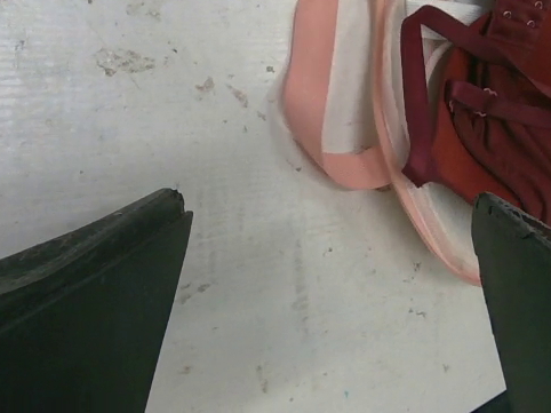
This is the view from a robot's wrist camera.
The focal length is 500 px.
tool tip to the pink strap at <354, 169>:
4 inches
